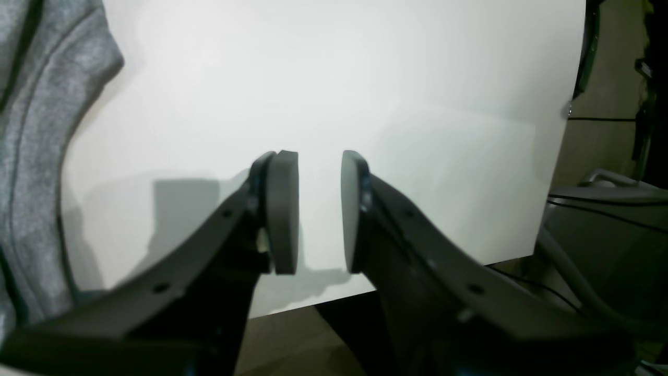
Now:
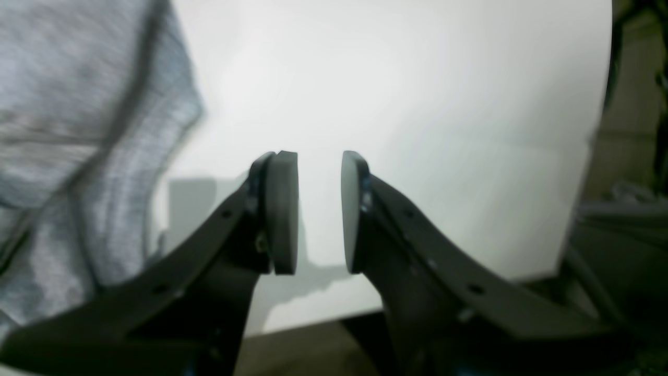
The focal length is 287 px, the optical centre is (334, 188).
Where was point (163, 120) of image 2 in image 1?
[67, 67]
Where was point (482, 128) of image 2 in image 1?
[455, 92]
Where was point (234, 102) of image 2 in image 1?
[162, 51]
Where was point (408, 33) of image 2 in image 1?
out of view
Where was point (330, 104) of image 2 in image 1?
[279, 58]
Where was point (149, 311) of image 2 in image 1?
on the gripper
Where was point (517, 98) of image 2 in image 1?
[492, 61]
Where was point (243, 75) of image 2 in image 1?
[171, 19]
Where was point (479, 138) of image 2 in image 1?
[451, 104]
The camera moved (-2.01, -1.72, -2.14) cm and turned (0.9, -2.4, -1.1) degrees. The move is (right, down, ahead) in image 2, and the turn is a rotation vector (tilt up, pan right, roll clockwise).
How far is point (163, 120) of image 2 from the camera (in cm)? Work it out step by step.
Match in image 1: (67, 67)
Lens distortion: small
Corrected for the turn = (67, 67) rotated by (-0.9, 2.4, 1.1) degrees = (92, 72)
Parallax in x = 92 - 163 = -71 px
Pixels from centre = 92 - 334 = -242 px
Depth = (focal length · move right - pixels from centre · move ahead) / parallax = (287 · (-2.01) - (-242) · (-2.14)) / (-71) = (-576.87 - 517.88) / (-71) = -1094.75 / (-71) = 15.4 cm
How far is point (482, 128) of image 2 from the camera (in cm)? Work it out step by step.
Match in image 1: (455, 92)
Lens distortion: small
Corrected for the turn = (455, 92) rotated by (-0.9, 2.4, 1.1) degrees = (471, 98)
Parallax in y = 98 - 128 = -30 px
Pixels from centre = 98 - 188 = -90 px
Depth = (focal length · move down - pixels from centre · move ahead) / parallax = (287 · (-1.72) - (-90) · (-2.14)) / (-30) = (-493.64 - 192.6) / (-30) = -686.24 / (-30) = 22.9 cm
